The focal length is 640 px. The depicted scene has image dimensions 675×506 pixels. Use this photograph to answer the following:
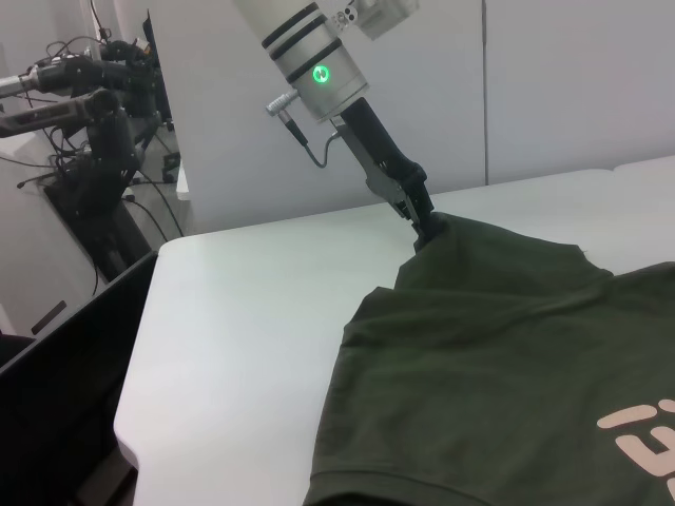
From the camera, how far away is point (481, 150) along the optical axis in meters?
0.860

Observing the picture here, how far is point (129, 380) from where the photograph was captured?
51.4cm

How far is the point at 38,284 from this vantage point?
165.0 cm

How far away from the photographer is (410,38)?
790 millimetres

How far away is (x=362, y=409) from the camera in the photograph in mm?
432

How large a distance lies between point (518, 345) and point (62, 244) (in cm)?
144.6

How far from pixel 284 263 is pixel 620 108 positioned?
1.683 ft

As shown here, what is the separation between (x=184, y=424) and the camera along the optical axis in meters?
0.451

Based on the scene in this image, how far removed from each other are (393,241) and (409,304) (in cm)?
16.9

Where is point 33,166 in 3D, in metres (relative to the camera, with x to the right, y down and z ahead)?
(-0.771, -0.223, 1.602)

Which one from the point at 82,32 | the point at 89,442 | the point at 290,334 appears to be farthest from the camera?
the point at 82,32

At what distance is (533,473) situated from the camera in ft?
1.182

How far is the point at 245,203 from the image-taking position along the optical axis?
0.840 metres

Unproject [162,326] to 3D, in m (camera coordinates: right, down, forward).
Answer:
(-0.167, 0.065, 0.593)

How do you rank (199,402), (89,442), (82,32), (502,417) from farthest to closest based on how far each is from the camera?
(82,32) → (89,442) → (199,402) → (502,417)

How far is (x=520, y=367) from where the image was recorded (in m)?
0.453

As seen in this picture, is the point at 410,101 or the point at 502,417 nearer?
the point at 502,417

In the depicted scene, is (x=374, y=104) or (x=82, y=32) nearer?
(x=374, y=104)

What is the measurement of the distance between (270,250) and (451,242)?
0.760 ft

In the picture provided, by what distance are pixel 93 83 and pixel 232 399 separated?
3.806ft

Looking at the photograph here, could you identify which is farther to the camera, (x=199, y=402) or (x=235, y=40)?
(x=235, y=40)

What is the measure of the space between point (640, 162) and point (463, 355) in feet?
1.765

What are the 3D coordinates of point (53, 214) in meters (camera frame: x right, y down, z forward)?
(-0.729, -0.104, 1.618)
